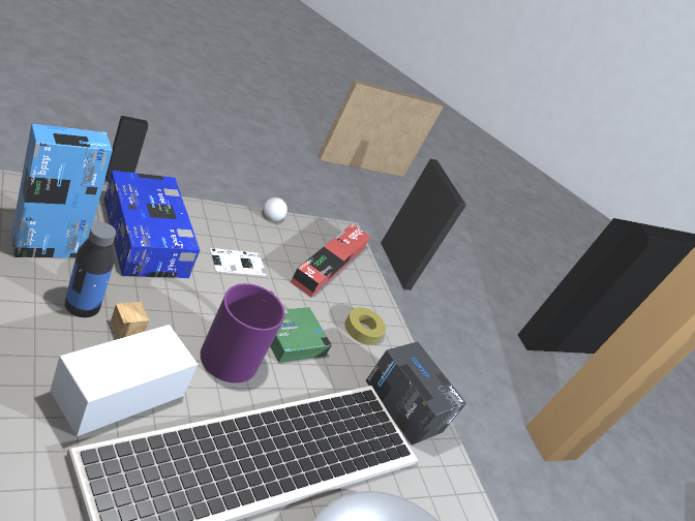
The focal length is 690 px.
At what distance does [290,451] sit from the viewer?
0.871 m

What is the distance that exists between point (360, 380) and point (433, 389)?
0.118 meters

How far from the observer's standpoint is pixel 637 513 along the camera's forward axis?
7.657 feet

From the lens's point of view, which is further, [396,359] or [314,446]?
[396,359]

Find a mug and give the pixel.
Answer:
(238, 341)

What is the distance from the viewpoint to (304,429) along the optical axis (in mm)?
910

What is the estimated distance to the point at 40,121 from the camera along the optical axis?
2.561 m

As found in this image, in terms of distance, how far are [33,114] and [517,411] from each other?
2.076m

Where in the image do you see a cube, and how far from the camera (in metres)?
(128, 319), 0.897 metres

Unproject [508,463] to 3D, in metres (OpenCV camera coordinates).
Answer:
(0.522, 0.660, 2.252)

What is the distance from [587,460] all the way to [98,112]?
2.265 m

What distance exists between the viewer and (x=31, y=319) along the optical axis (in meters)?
0.876

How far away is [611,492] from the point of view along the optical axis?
235.7 cm

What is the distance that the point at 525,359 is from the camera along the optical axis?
2.727 metres

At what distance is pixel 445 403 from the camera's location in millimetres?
971

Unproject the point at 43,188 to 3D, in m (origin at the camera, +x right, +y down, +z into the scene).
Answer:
(-0.385, -0.091, 0.882)

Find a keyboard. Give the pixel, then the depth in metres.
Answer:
[240,461], 0.829 metres

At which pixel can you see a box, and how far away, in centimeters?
(59,190), 89.4 centimeters

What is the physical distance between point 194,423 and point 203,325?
182 millimetres

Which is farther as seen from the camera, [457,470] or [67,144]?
[457,470]
